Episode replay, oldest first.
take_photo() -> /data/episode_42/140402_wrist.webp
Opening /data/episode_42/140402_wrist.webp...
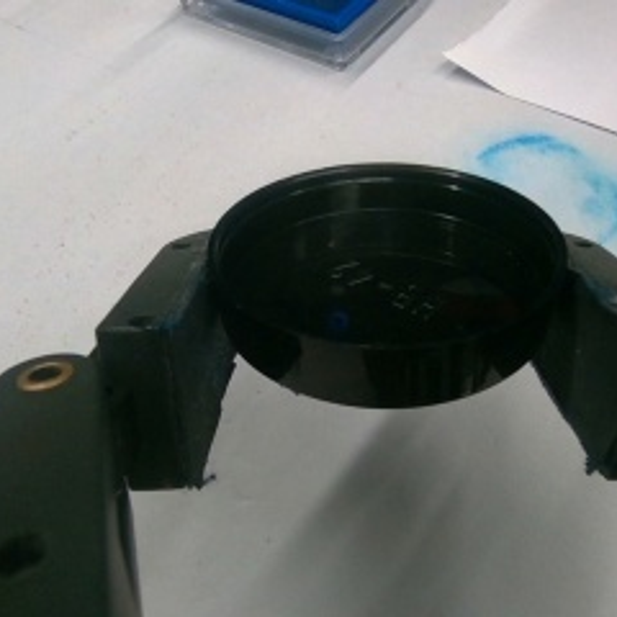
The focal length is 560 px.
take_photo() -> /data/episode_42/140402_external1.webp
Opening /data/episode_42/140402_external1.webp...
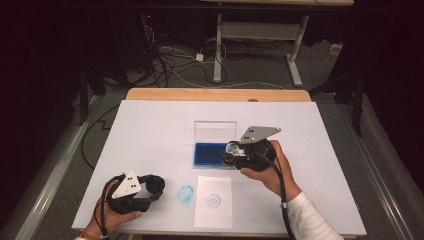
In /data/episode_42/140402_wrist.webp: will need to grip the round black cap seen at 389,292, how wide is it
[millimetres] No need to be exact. 49
